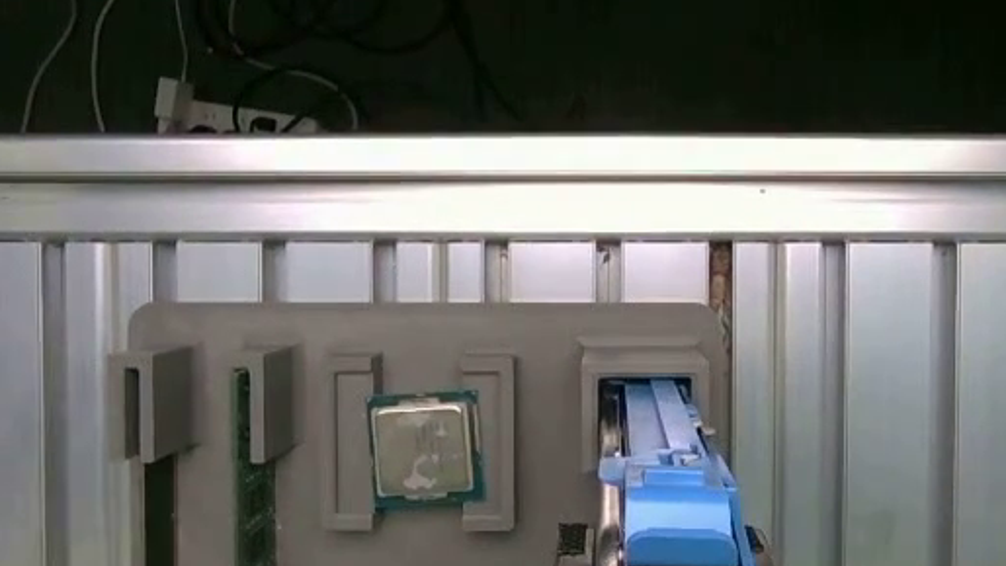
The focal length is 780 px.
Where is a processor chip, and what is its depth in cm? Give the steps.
Location: (426, 447)
Edge pixels: (422, 395), (427, 500)
Apparent size = √((427 - 422)² + (500 - 395)²) = 105 px
Real size ≈ 3.5 cm
Distance = focal length × real size / apparent size = 780 × 3.5 / 105 = 26.0 cm
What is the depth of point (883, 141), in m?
0.27
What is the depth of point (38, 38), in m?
1.11
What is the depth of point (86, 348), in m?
0.27
